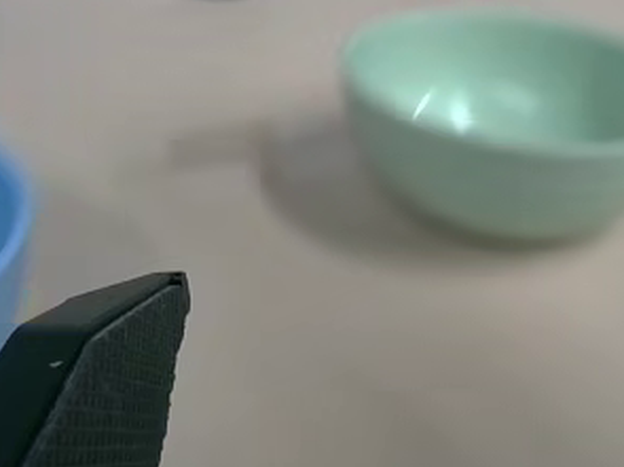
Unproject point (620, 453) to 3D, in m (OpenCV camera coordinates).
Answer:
(0.083, 0.059, 0.220)

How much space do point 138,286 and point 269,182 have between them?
24.9 centimetres

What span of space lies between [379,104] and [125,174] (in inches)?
4.85

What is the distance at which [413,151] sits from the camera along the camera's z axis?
27.7 centimetres

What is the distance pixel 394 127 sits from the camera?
0.906ft

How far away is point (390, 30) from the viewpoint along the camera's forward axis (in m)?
0.347

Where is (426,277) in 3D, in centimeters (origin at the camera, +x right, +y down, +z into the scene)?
(4.0, 1.5, 29.0)

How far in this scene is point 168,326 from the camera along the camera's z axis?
0.323ft

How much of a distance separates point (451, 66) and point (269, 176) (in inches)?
3.76

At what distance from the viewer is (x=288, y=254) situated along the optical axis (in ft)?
0.992

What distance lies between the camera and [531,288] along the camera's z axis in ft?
0.935

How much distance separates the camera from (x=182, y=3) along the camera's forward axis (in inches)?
21.68

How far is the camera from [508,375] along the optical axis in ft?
0.813

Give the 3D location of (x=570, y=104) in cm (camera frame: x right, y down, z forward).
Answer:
(11.1, -5.6, 35.6)

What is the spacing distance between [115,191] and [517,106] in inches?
6.91

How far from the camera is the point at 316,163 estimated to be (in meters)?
0.358
